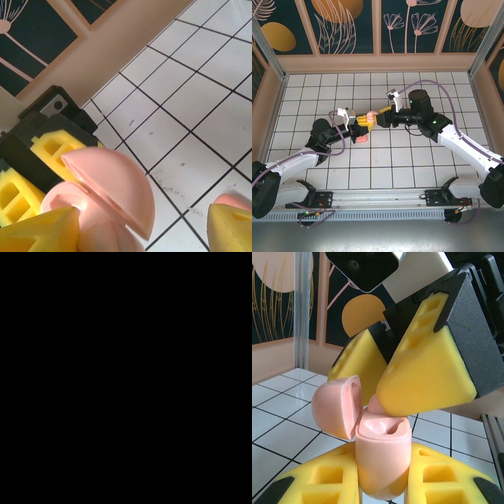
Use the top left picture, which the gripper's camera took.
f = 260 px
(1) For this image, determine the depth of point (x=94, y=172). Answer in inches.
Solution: 3.6 in.
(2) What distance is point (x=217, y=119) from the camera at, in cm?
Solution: 41.8 cm.
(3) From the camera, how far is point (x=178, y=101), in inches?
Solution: 19.4 in.
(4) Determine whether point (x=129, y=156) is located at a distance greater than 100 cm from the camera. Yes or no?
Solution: No.
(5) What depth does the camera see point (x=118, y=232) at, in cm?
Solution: 9.1 cm.
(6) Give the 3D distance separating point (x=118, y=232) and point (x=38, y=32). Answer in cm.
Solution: 62.1 cm.
